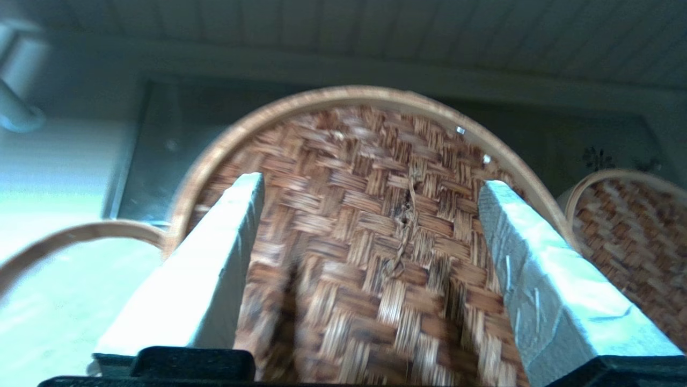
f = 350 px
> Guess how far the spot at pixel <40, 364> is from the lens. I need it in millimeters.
Roughly 407 millimeters
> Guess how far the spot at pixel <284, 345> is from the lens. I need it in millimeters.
Roughly 186 millimeters
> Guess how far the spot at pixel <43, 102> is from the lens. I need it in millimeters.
Roughly 622 millimeters
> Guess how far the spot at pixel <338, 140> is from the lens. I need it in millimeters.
Roughly 261 millimeters
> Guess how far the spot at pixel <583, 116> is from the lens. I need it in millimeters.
Roughly 732 millimeters
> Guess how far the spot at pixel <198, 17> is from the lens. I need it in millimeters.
Roughly 610 millimeters
